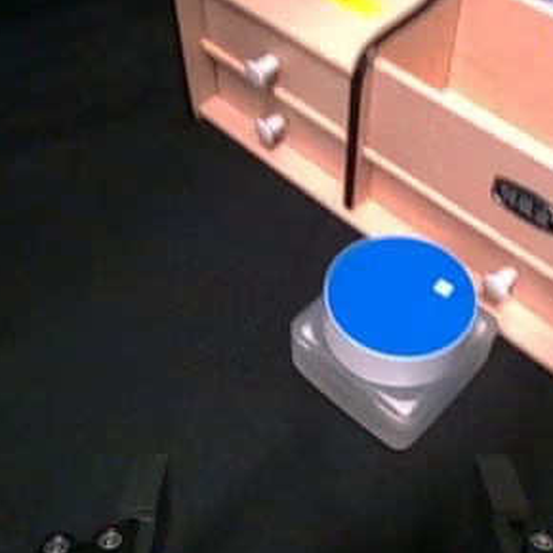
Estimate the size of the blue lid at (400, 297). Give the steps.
True size ~ 5.2 cm
Edge pixels: (325, 297), (475, 297)
Size in pixels = 475 - 325 = 150 px
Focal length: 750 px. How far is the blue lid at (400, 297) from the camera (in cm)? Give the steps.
Distance = focal length * true size / size in pixels = 750 * 5.2 / 150 = 26.0 cm
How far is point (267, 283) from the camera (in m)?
0.334
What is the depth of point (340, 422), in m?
0.292
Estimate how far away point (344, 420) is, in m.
0.292
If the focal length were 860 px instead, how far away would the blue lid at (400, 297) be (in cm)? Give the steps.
Distance = focal length * true size / size in pixels = 860 * 5.2 / 150 = 29.8 cm
